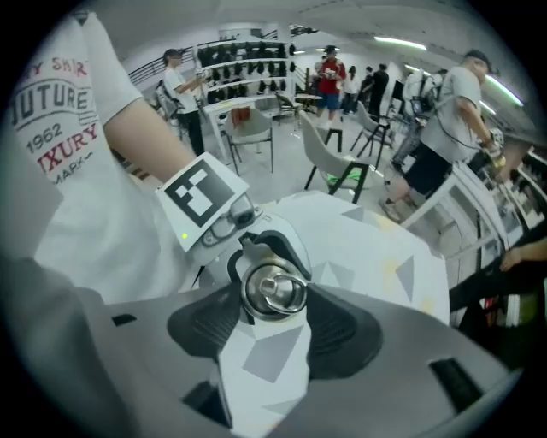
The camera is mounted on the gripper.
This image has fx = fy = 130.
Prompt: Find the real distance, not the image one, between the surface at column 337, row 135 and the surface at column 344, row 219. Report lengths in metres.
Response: My estimate is 0.972m.

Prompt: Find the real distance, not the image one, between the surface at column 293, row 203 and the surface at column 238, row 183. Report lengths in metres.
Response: My estimate is 0.207m.

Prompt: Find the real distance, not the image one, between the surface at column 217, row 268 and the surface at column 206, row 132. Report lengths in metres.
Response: My estimate is 3.644m.

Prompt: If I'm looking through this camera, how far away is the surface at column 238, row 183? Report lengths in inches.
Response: That's 5.5in.

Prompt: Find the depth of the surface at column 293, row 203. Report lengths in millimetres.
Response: Estimated at 326mm.

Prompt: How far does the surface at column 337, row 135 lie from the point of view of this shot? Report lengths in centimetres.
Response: 88.2cm from the camera.

